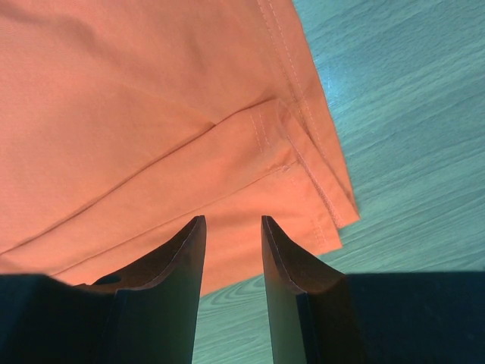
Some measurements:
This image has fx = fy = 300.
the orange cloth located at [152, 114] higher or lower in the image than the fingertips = higher
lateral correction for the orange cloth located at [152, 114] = left
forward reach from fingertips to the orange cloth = 7.4 cm
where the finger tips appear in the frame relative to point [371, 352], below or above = above
